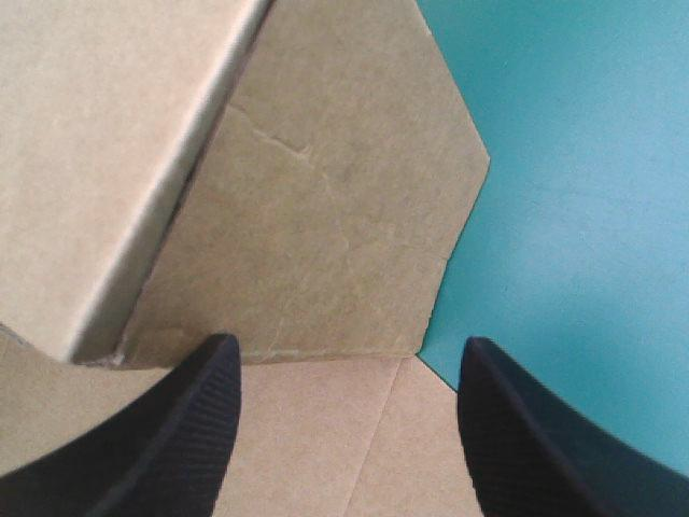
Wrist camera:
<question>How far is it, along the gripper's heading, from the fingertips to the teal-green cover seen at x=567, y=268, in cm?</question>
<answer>11.5 centimetres</answer>
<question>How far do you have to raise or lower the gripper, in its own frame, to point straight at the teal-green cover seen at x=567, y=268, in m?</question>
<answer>0.026 metres down</answer>
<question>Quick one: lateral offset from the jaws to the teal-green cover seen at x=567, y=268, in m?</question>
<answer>0.098 metres to the right</answer>
